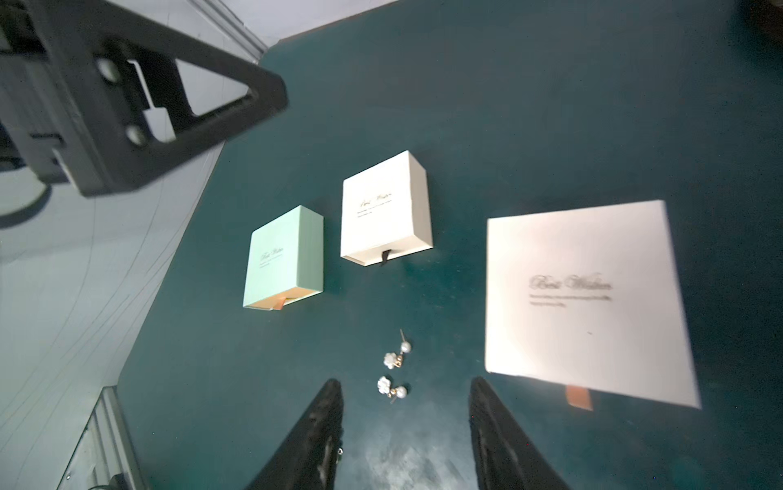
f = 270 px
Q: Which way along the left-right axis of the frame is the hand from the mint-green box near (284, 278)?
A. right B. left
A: A
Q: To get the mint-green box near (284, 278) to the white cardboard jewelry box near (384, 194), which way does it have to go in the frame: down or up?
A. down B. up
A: B
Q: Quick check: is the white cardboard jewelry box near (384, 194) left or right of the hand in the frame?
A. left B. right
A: A
